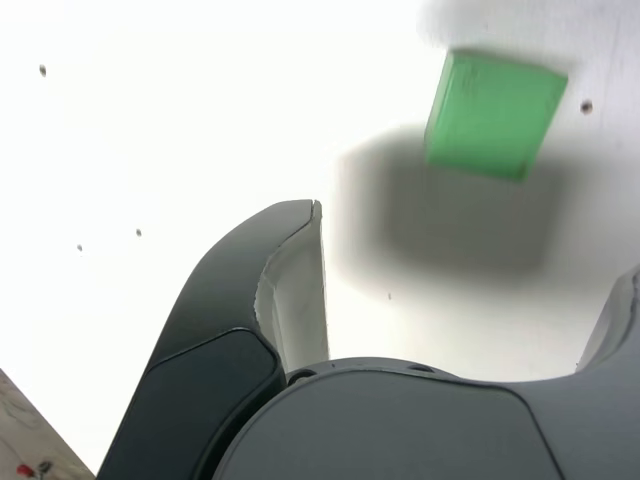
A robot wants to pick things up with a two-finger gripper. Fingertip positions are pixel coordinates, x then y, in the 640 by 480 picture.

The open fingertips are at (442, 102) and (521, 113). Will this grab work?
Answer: No

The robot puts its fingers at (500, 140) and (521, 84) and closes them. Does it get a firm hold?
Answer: No

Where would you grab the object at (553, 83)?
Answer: [[409, 93], [556, 123]]

